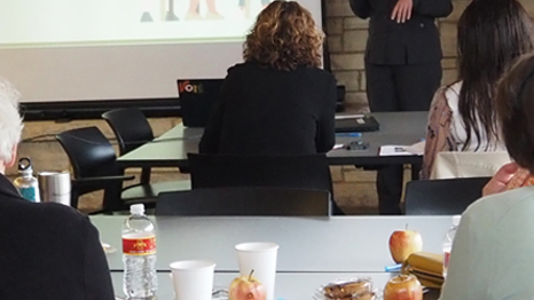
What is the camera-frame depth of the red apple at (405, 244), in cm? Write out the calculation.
Edges: (402, 229), (402, 263)
True size parallel to the image plane ≈ 7.3 cm
Size in the image = 263 − 229 = 34 px
Focal length ≈ 1040 px
Depth = focal length × true size ÷ size in the image = 1040 × 7.3 ÷ 34 = 223.3 cm
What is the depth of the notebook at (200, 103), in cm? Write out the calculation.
Edges: (200, 79), (200, 128)
True size parallel to the image plane ≈ 20.7 cm
Size in the image = 128 − 79 = 49 px
Depth = focal length × true size ÷ size in the image = 1040 × 20.7 ÷ 49 = 439.3 cm
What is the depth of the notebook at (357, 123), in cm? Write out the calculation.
Edges: (334, 124), (378, 123)
True size parallel to the image plane ≈ 18.1 cm
Size in the image = √((378 − 334)² + (124 − 123)²) = 44 px
Depth = focal length × true size ÷ size in the image = 1040 × 18.1 ÷ 44 = 427.8 cm
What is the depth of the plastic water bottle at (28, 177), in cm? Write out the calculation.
Edges: (20, 158), (35, 202)
True size parallel to the image plane ≈ 11.9 cm
Size in the image = √((35 − 20)² + (202 − 158)²) = 46 px
Depth = focal length × true size ÷ size in the image = 1040 × 11.9 ÷ 46 = 269.0 cm
